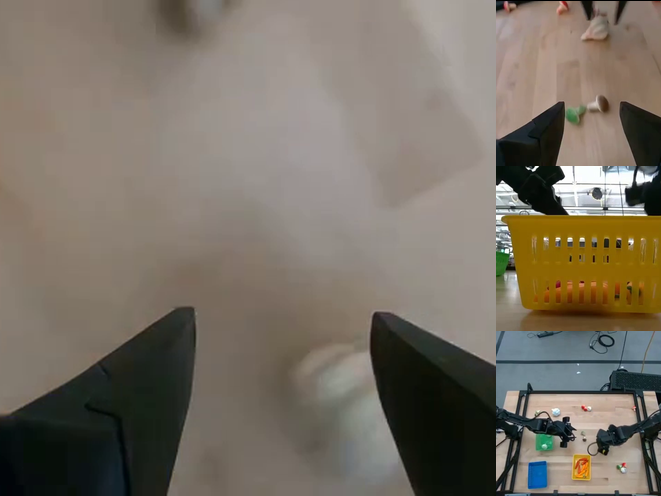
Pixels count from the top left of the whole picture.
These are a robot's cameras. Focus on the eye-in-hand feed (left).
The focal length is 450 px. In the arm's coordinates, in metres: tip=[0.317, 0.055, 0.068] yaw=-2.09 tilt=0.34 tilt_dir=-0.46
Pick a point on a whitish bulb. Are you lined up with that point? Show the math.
Whitish bulb: pixel (338, 397)
Going straight down, the gripper lands at: (274, 290)
Offset right in the picture ≈ 0.027 m
Offset up in the picture ≈ -0.045 m
Picture right, in the arm's axes = (cos(yaw), sin(yaw)) = (cos(-2.09), sin(-2.09)) = (-0.496, -0.868)
Picture up, in the arm's axes = (-sin(yaw), cos(yaw)) = (0.868, -0.496)
Move = offset right * picture right + offset up * picture up = 0.027 * (-0.496, -0.868) + (-0.045) * (0.868, -0.496) = (-0.052, -0.001) m
Goal = tip + move = (0.317, 0.055) + (-0.052, -0.001) = (0.265, 0.054) m
Length of the move = sqrt((-0.052)^2 + (-0.001)^2) = 0.052 m
Lined up (within 0.02 m)? 0.052 >= 0.02, so no
